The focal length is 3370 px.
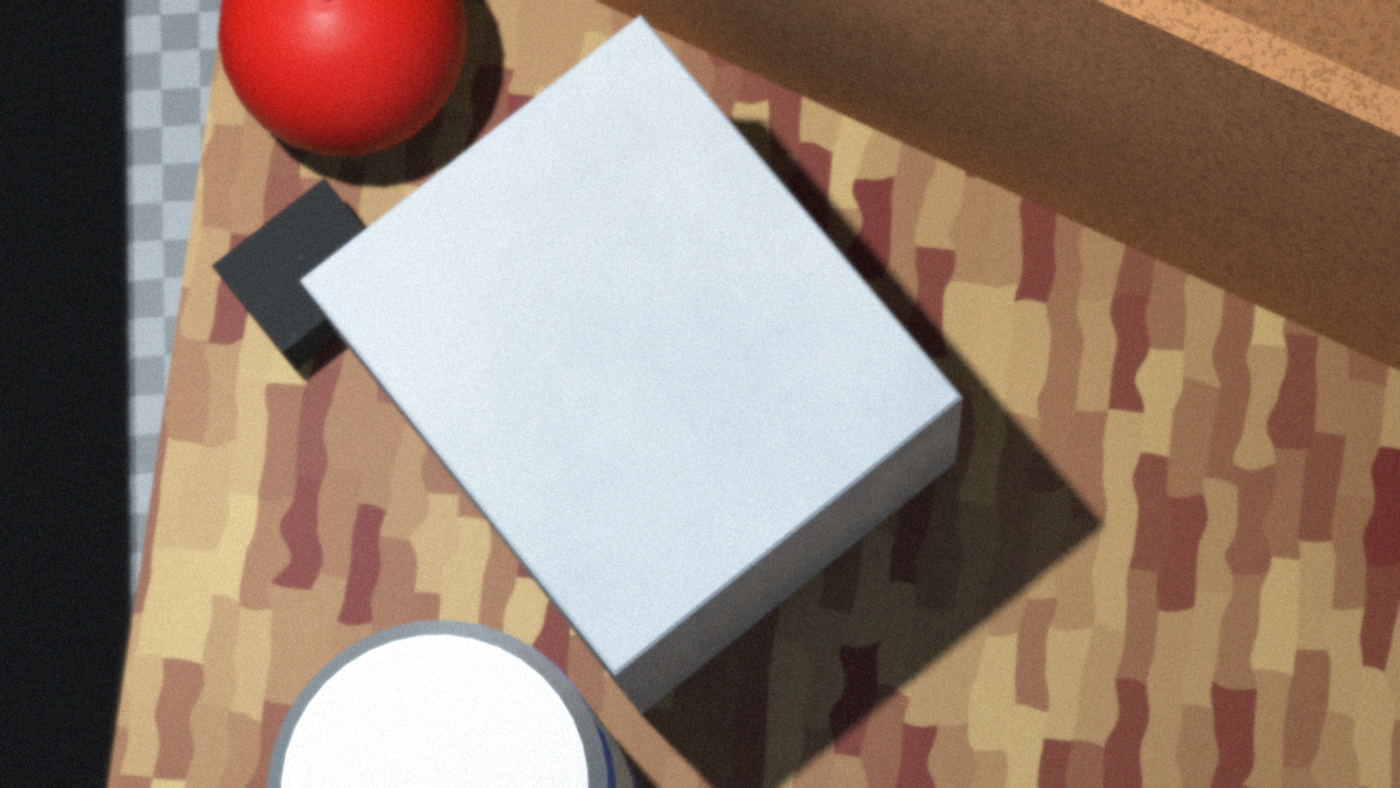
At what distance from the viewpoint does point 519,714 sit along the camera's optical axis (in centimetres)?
72.3

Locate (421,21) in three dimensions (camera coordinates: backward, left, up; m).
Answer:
(-0.820, 0.068, 0.091)

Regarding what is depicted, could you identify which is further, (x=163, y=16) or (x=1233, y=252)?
(x=163, y=16)

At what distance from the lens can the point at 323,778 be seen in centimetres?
72.3

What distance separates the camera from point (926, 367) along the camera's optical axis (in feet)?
2.501

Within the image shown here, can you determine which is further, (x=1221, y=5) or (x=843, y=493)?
(x=1221, y=5)

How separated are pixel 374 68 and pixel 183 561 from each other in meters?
0.135

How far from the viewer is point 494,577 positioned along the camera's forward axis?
2.759ft

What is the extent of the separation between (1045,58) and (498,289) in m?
0.136

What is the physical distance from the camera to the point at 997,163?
83.5 centimetres

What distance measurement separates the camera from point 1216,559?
0.832m

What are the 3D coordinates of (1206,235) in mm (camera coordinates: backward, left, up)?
(-808, -122, 38)

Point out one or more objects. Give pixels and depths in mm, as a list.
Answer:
- box [642, 362]: 766 mm

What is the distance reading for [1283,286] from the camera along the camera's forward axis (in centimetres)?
81.7

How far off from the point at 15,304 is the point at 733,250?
889 mm

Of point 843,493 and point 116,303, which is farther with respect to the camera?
point 116,303

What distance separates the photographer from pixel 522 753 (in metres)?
0.721

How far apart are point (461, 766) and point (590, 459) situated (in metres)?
0.081
